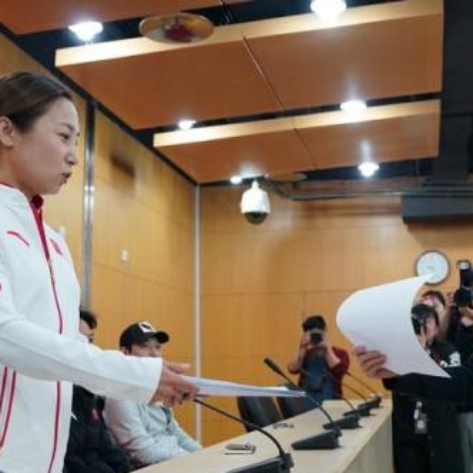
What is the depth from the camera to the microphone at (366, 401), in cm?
385.7
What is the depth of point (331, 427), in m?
2.002
